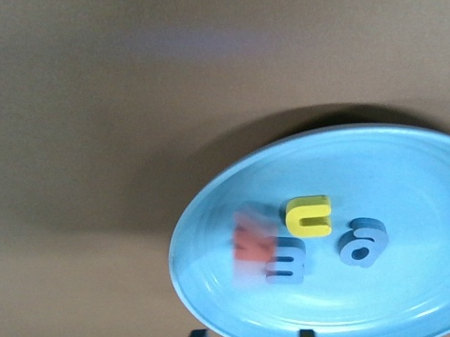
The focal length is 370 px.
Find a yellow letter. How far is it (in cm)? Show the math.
Location: (309, 216)
Edge pixels: (284, 216), (330, 216)
Size in the image = 330 − 284 = 46 px
Physical size ≈ 2.5 cm
Distance from the camera = focal length × physical size / size in the image = 370 × 2.5 / 46 = 20.1 cm
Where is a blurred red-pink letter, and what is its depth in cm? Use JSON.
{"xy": [254, 250], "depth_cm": 20.4}
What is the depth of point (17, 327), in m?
0.292
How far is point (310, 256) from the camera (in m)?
0.223
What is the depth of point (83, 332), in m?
0.298
